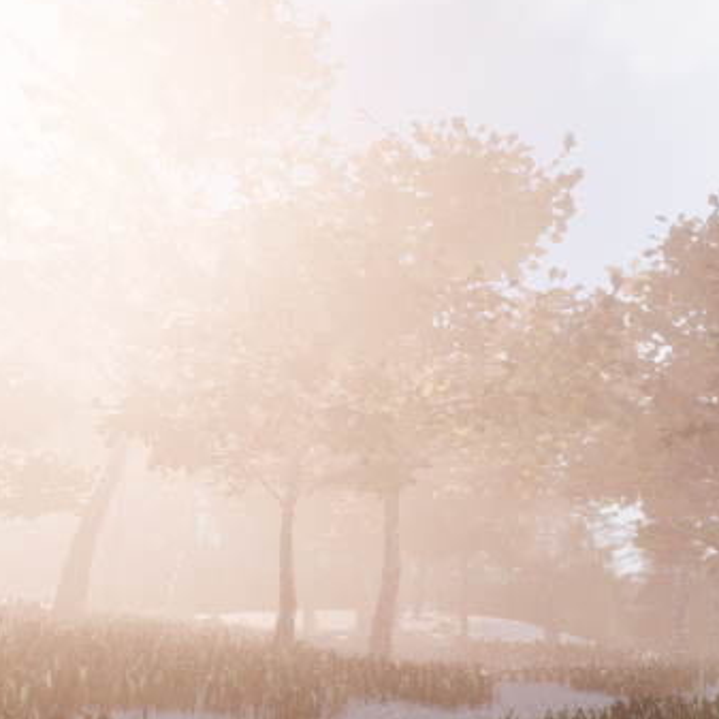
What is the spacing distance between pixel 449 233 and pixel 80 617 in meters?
29.4

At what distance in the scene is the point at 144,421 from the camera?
32723 millimetres

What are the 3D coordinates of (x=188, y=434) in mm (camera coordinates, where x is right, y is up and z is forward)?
(-7891, -3753, 33325)

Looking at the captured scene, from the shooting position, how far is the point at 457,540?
61.4m

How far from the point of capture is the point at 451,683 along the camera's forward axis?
919 inches

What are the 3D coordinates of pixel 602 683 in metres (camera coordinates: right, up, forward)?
(11.96, -15.93, 30.80)

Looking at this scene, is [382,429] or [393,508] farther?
[393,508]

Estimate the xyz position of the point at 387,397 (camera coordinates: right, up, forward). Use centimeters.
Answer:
(149, -198, 3249)

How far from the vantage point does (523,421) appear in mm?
42596

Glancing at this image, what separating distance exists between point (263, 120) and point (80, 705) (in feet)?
116

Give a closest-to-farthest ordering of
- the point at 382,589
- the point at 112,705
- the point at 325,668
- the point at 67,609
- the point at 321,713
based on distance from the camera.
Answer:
the point at 112,705 → the point at 321,713 → the point at 325,668 → the point at 67,609 → the point at 382,589

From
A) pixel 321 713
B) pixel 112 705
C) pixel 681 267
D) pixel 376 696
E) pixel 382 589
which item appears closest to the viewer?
pixel 112 705

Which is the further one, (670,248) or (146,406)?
(670,248)

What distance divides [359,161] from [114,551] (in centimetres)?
3837

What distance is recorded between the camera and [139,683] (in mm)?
18653

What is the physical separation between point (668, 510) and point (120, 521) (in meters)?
45.8

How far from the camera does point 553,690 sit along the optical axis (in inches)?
1222

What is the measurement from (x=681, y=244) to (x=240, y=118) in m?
31.7

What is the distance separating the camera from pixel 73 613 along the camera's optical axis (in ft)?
122

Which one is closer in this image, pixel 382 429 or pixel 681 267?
pixel 382 429

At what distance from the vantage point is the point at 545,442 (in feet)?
154

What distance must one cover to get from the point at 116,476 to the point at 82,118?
64.4ft

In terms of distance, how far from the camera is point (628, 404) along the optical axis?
40133 mm
